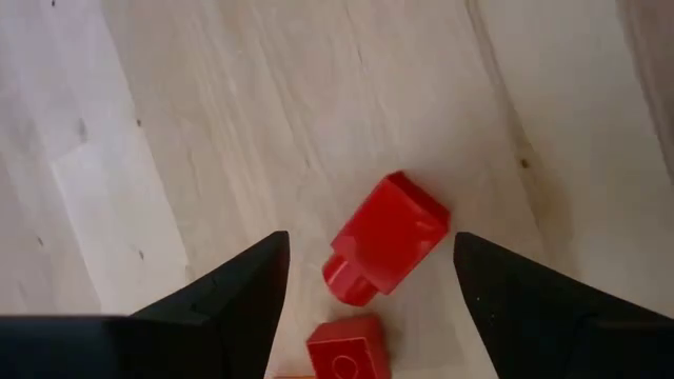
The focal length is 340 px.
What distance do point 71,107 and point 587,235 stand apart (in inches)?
11.65

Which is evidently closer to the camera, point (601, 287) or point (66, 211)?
point (601, 287)

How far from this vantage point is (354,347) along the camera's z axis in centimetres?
15.4

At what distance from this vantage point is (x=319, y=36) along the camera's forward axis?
16.3cm

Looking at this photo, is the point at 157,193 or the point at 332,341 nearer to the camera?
the point at 332,341

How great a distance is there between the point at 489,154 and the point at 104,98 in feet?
0.732

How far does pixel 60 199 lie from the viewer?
0.230m

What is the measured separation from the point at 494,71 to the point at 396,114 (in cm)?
4.4

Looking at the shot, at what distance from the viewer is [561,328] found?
6.2 cm

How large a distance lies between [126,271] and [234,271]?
18.3cm

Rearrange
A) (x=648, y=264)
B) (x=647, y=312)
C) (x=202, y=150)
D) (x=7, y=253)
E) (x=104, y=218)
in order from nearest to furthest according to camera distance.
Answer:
(x=647, y=312) < (x=648, y=264) < (x=202, y=150) < (x=104, y=218) < (x=7, y=253)

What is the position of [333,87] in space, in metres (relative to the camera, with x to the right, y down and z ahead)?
(-0.003, -0.050, 0.164)

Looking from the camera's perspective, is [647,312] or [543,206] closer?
[647,312]

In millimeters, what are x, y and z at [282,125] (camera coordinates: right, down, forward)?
(-29, -34, 174)

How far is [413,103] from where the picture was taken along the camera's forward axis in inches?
6.01

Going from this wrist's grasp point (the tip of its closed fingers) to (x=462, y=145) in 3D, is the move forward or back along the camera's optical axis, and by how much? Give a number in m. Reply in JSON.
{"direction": "forward", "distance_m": 0.038}

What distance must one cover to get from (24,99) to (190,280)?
176 millimetres

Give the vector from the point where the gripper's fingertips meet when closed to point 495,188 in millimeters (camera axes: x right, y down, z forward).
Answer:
(56, -21, 36)

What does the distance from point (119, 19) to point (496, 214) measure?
235 millimetres

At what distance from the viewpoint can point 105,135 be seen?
0.212 metres

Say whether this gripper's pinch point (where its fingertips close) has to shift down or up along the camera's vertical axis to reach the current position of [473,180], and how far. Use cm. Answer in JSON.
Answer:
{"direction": "up", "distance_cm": 2.4}

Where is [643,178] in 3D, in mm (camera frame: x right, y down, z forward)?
(116, -6, 128)

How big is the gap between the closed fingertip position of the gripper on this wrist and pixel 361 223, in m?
0.027

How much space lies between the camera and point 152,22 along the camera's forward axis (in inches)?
7.61

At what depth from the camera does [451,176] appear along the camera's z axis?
15.1cm

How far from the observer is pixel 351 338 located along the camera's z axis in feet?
0.502

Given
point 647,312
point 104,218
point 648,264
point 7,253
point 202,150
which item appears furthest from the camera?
point 7,253
